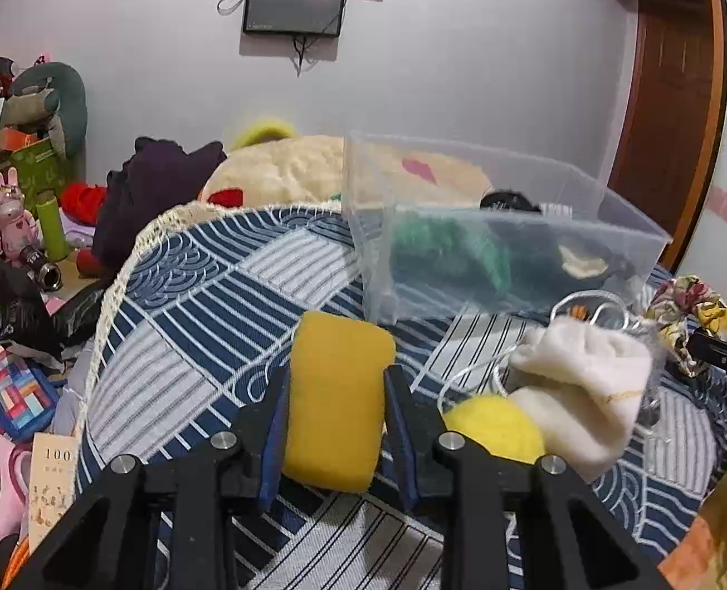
extra depth of the large cream plush located at (282, 169) over the blue patterned bedspread located at (205, 320) (cm)	46.9
spatial distance the blue patterned bedspread located at (205, 320) to the yellow sponge located at (338, 392) (cm)	11.4
far object the spot at pixel (169, 250) vs the yellow ball located at (495, 425)	spot at pixel (169, 250)
farther from lens, the yellow sponge located at (338, 392) or the spot at pixel (445, 150)	spot at pixel (445, 150)
distance from camera to the white sock located at (584, 382) (cm)	11.4
the white sock located at (584, 382) ↔ the yellow ball located at (495, 425) distance (cm)	4.3
3D distance between the large cream plush located at (282, 169) and the spot at pixel (427, 559) (cm)	69.0
